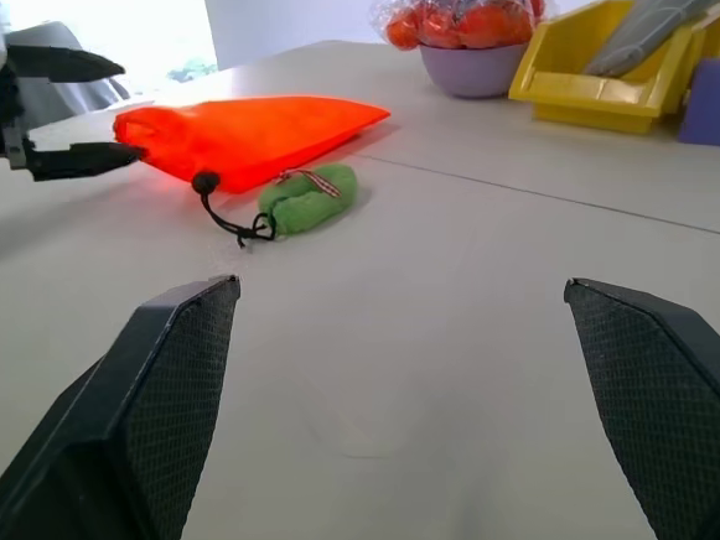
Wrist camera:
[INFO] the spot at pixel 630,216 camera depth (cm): 29.4
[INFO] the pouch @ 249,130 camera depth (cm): 39.0
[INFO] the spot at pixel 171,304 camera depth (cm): 7.6
